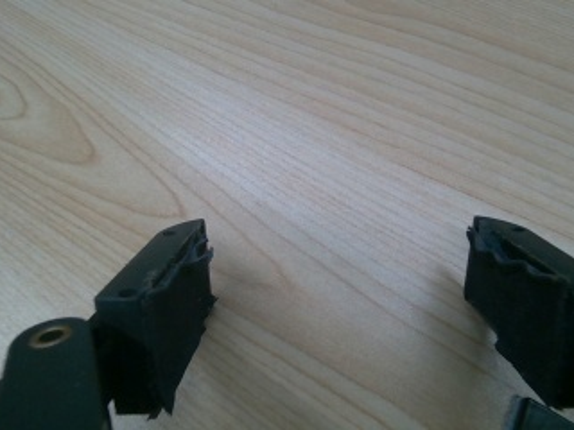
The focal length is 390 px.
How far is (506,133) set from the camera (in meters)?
0.131

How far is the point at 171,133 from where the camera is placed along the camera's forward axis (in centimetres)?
13.6

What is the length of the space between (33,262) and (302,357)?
0.080 m

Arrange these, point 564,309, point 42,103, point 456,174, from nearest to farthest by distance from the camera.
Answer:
point 564,309 → point 456,174 → point 42,103

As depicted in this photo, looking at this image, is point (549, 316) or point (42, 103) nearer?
point (549, 316)

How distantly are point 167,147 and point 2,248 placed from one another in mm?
56

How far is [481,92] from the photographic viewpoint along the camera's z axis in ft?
0.463

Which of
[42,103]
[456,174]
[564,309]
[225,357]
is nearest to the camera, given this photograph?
[564,309]

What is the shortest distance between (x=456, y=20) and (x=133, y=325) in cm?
17.2

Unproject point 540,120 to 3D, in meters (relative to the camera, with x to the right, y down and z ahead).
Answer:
(0.090, -0.033, 0.133)

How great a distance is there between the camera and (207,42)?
0.527 ft

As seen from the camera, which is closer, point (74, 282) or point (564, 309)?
point (564, 309)

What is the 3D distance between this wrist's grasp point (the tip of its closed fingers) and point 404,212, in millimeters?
23

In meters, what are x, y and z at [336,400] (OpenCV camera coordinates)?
(0.012, 0.044, 0.092)

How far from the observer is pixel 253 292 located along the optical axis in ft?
0.348

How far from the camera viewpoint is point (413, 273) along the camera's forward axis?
4.20 inches

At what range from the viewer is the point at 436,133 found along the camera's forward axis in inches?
5.19

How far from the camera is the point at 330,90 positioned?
0.144m

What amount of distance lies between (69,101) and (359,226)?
0.377ft

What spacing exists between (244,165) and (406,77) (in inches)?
2.82

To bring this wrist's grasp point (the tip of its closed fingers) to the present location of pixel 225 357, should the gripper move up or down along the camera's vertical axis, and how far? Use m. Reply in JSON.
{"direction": "down", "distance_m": 0.029}

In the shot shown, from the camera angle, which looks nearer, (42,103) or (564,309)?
(564,309)

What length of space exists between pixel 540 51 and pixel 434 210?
93 millimetres

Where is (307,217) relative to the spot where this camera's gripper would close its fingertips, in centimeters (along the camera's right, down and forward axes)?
(-0.8, -0.6, 0.5)

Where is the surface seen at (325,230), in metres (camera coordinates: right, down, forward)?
(0.011, 0.004, 0.114)

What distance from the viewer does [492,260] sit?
75 mm

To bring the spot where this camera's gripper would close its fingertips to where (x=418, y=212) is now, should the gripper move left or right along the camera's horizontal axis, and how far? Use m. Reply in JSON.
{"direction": "right", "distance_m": 0.026}
